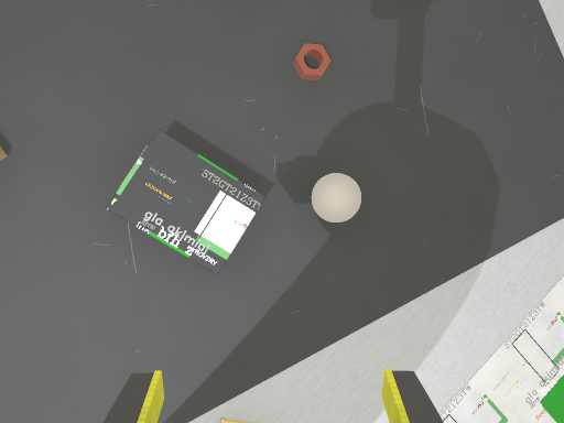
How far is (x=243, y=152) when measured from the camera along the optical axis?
386 mm

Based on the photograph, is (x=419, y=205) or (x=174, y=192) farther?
(x=419, y=205)

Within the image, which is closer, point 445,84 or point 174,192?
point 174,192

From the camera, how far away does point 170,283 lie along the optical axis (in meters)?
0.37

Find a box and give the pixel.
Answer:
(186, 202)

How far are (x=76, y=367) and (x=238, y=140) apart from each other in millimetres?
214

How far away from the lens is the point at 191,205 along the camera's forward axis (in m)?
0.34

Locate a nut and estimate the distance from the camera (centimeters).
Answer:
(315,53), 39.3 centimeters

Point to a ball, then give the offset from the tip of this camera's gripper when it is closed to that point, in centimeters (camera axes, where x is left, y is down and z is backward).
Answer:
(336, 197), offset (-4.4, -6.1, -21.9)

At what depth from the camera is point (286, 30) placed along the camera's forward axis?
15.62 inches

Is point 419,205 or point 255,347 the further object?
point 419,205

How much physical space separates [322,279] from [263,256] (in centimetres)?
5.3

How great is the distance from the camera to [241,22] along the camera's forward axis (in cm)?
39.0

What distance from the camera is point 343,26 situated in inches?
15.99

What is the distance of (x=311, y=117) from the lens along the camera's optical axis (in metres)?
0.40

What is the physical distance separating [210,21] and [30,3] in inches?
5.38

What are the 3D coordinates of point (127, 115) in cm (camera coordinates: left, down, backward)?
(12.2, -7.6, -37.0)

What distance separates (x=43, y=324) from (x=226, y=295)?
0.450 ft

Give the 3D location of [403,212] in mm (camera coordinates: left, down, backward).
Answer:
(-106, 0, -409)

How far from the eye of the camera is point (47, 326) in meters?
0.35
